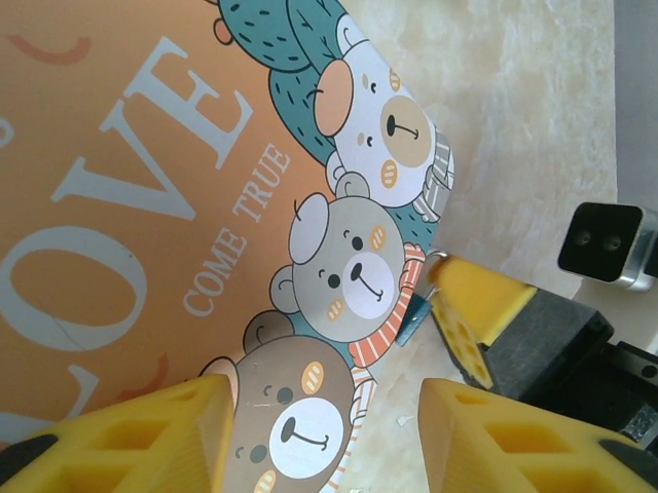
distance camera to pixel (611, 160)	48.5 centimeters
distance camera to pixel (634, 337)	19.8 centimeters
distance camera to pixel (409, 22)	23.9 centimeters
distance camera to pixel (466, 371)	20.9 centimeters
distance camera to pixel (283, 362)	10.6 centimeters
distance camera to pixel (300, 443)	11.1 centimeters
